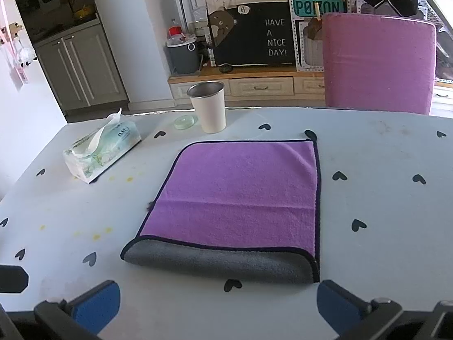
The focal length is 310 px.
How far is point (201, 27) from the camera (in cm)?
227.5
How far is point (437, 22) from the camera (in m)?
1.37
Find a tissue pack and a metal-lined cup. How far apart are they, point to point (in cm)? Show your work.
Tissue pack: pixel (90, 157), depth ≈ 62.5 cm
Metal-lined cup: pixel (206, 96), depth ≈ 61.2 cm
Offset across the image ≈ 28.5 cm
Depth offset = 62.5 - 61.2 = 1.3 cm
Straight-line distance = √(offset across the image² + depth offset²) = √(28.5² + 1.3²) = 28.5 cm
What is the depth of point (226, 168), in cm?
59.0
